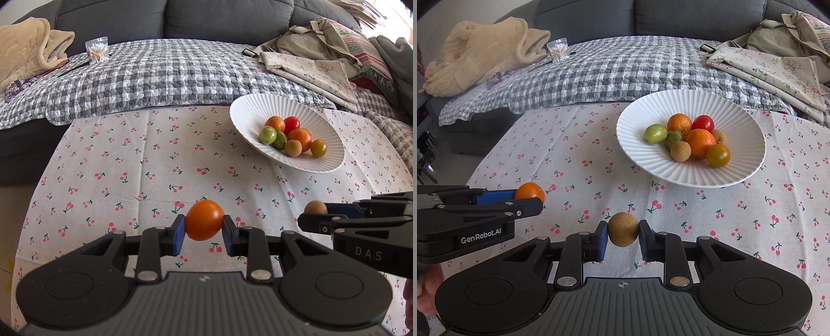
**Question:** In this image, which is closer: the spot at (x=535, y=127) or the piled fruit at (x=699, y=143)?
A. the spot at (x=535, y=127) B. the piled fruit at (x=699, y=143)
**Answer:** B

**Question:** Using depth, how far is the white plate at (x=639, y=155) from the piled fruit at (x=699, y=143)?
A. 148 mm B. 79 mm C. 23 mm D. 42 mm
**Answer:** B

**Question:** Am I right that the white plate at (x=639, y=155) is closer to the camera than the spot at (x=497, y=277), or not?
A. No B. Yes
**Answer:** A

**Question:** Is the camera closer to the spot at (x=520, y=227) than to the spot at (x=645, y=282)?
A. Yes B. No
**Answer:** B

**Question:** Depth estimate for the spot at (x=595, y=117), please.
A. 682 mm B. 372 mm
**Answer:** B

